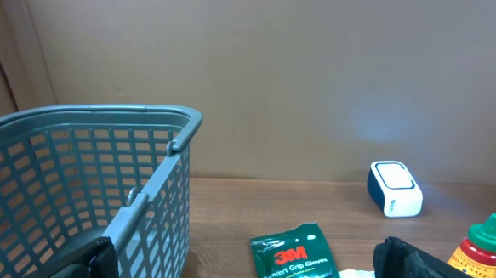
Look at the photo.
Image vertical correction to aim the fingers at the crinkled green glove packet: down
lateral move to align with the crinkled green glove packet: right by 7.7 cm
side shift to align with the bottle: right by 28.1 cm
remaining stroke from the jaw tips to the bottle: 17.6 cm
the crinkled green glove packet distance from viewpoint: 45.1 cm
